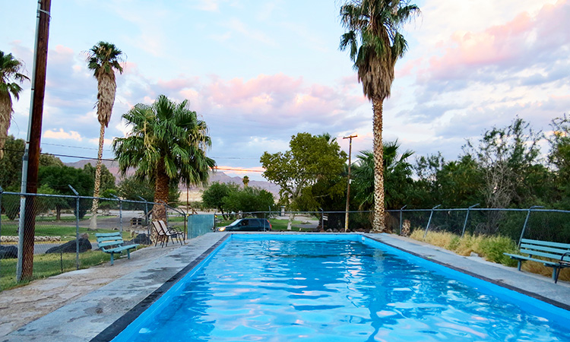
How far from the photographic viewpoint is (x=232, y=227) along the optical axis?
24922 millimetres

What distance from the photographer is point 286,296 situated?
26.5ft

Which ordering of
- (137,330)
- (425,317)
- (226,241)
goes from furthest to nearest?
1. (226,241)
2. (425,317)
3. (137,330)

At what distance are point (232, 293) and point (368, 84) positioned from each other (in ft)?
59.2

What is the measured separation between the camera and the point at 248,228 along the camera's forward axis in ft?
82.8

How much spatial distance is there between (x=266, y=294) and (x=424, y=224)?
14.8 m

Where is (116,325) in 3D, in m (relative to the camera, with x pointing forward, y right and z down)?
(4.73, -2.08, 1.92)

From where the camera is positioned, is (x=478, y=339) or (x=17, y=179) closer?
(x=478, y=339)

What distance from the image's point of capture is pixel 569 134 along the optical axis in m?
20.9

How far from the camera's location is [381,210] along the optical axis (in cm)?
2316

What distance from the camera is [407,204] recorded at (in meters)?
29.9

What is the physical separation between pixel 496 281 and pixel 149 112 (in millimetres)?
17317

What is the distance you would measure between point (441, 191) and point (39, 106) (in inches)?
1025

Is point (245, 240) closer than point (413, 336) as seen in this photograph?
No

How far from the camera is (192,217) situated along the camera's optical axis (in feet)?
68.4

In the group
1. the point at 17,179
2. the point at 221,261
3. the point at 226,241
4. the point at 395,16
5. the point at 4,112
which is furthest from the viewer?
the point at 17,179

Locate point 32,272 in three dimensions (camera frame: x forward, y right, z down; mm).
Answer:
(8133, -5375, 2158)

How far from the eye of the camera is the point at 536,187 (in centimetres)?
2233

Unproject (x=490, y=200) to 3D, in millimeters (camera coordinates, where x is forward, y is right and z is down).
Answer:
(23516, 12644, 1800)

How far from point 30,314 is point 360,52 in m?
21.9

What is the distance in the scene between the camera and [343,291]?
28.1 ft

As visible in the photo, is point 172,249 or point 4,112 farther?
point 4,112

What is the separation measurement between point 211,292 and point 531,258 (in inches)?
285
